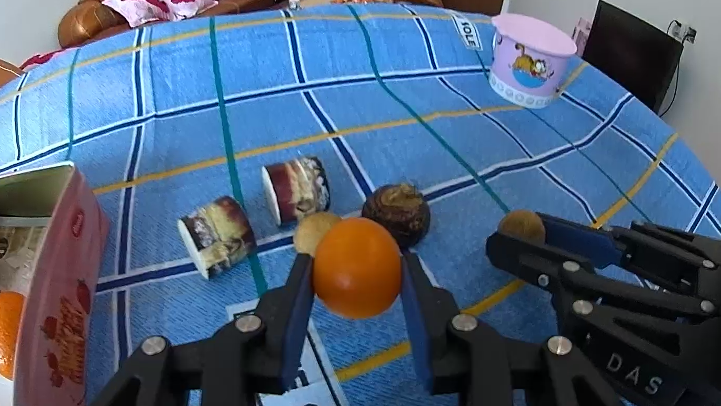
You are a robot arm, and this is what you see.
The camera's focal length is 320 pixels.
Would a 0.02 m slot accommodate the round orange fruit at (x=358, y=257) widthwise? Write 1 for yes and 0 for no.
0
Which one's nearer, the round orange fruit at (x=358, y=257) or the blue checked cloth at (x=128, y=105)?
the round orange fruit
